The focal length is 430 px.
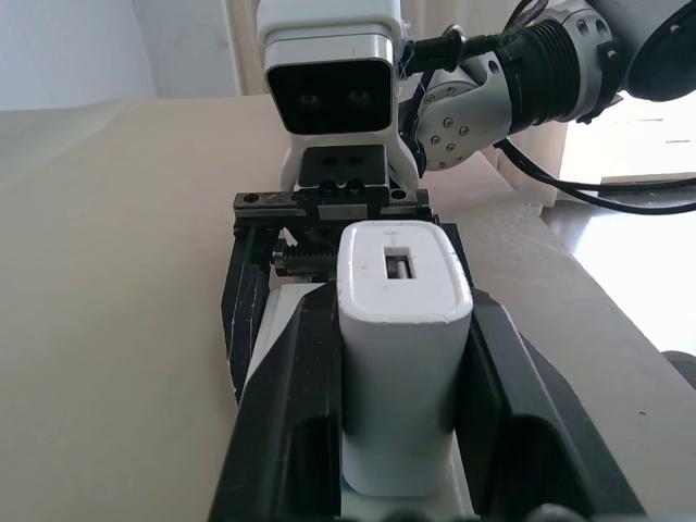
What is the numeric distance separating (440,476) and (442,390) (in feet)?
0.079

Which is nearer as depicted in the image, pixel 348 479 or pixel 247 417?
pixel 247 417

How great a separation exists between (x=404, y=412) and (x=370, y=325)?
0.019 m

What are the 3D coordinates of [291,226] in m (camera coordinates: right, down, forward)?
(-0.022, -0.015, 0.173)

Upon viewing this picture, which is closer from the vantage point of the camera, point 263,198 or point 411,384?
point 411,384

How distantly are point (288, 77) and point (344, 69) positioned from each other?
0.018 metres

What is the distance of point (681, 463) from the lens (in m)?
0.135

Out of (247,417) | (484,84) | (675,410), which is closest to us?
(247,417)

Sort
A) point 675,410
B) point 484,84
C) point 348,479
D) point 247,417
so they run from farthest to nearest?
point 484,84 → point 675,410 → point 348,479 → point 247,417

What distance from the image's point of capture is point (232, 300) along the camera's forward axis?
156 millimetres

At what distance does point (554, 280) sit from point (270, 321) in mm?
152

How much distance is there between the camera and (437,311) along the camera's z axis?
6.7 cm

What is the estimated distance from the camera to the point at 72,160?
423 millimetres

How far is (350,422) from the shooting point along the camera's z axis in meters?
0.078

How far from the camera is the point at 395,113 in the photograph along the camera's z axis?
0.517 ft

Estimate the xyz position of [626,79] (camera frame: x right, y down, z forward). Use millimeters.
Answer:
(149, -97, 221)

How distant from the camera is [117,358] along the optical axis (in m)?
0.185

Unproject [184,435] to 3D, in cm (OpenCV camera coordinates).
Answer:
(-5.7, 6.1, 14.9)

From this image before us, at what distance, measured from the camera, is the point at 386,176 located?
161 millimetres

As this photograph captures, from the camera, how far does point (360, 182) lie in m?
0.160

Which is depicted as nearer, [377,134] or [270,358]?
[270,358]

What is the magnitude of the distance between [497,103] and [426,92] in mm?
39
